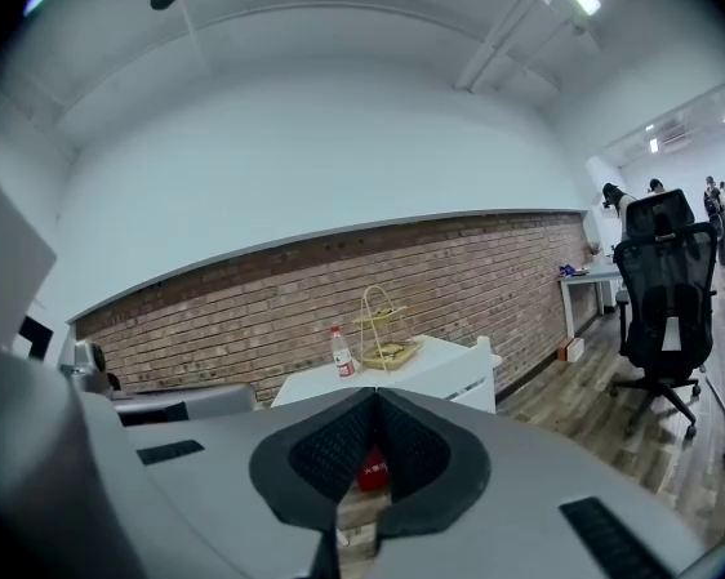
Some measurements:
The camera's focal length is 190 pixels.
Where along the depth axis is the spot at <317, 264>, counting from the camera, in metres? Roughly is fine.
around 1.07 m

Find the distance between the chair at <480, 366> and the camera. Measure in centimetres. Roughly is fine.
around 47 cm

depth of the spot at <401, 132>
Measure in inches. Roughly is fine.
around 43 in

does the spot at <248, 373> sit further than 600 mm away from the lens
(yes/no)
yes

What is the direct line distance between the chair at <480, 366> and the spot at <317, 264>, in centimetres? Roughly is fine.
around 90 cm

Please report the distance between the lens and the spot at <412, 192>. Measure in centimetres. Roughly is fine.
around 105 cm

